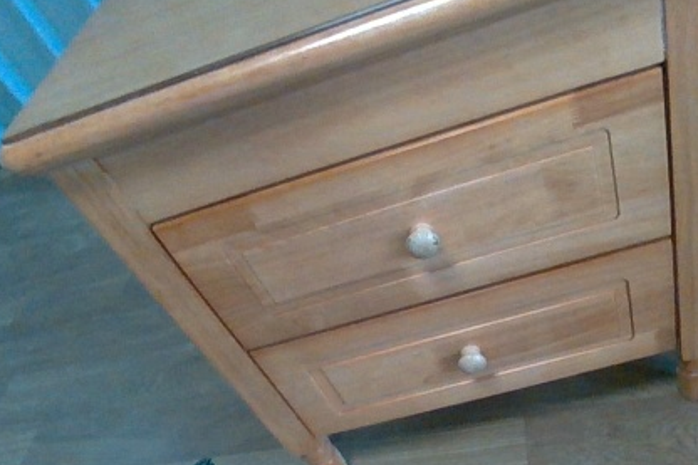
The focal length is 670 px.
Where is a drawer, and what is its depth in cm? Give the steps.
Location: (596, 313)
Endpoints: (288, 397), (672, 293)
Span in the image = √((672 − 288)² + (397 − 293)²) = 398 px
Physical span ≈ 36.4 cm
Depth = focal length × physical span ÷ span in the image = 670 × 36.4 ÷ 398 = 61.3 cm
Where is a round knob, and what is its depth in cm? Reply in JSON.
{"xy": [425, 242], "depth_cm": 49.3}
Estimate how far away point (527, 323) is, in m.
0.589
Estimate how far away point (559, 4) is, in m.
0.389
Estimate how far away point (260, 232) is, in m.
0.494
